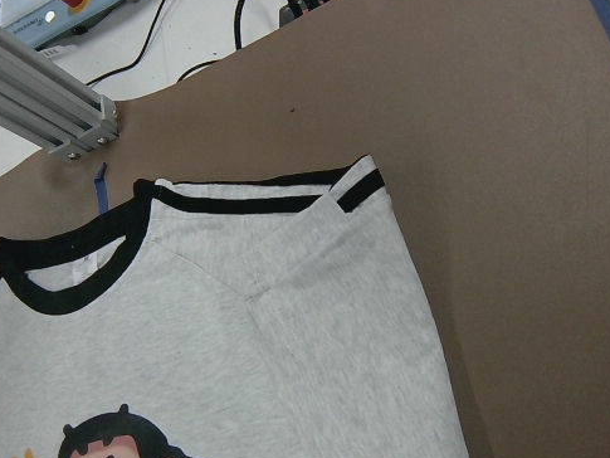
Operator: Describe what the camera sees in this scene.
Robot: A light grey shirt with dark trim and a cartoon print lies on a brown surface, with part of it folded over. A metal profile bar comes in from the left. Behind it, at the top left, there is a white area with dark cables and a pale blue device.
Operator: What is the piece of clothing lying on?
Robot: It is lying on a brown, flat surface.
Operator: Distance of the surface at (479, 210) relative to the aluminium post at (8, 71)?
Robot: Around 341 millimetres
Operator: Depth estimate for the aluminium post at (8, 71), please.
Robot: Around 425 millimetres
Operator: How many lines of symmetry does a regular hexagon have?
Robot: A regular hexagon has six lines of symmetry.
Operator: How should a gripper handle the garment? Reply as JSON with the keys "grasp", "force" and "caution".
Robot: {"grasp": "pinch a single edge or corner of the fabric", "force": "gentle but firm enough that the cloth does not slip", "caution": "lift slowly so the folded layers do not bunch up or snag"}
